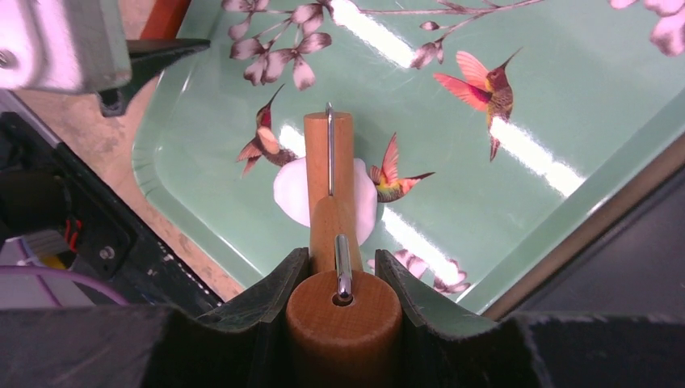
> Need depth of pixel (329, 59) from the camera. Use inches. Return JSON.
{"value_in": 10.0}
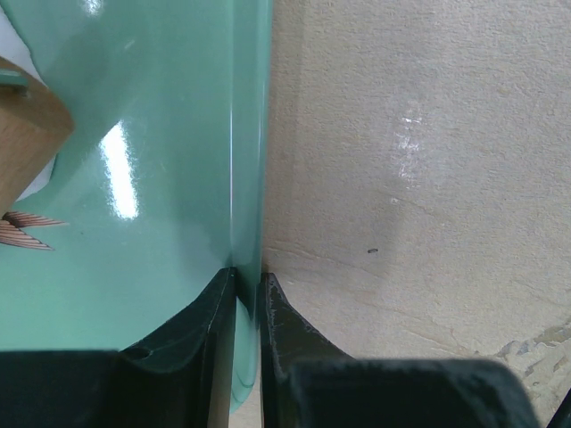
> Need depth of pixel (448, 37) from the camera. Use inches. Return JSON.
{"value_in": 4.5}
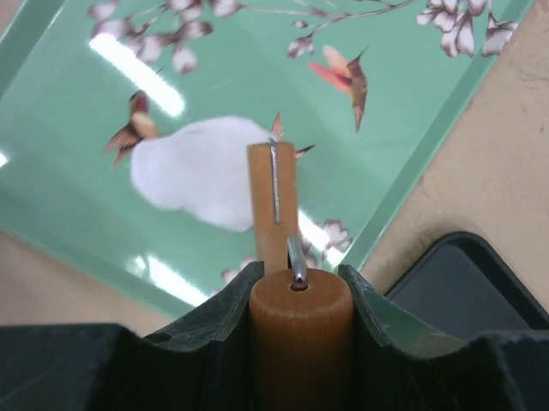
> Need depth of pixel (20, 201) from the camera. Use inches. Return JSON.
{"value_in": 11.5}
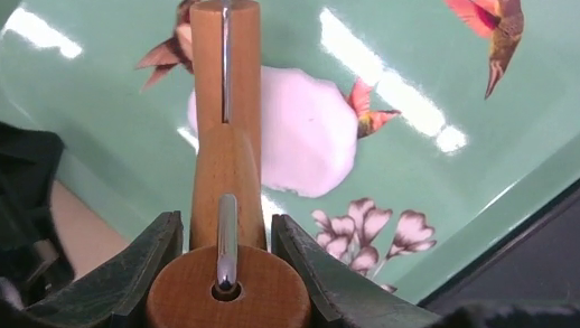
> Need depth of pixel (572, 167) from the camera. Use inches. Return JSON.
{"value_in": 11.6}
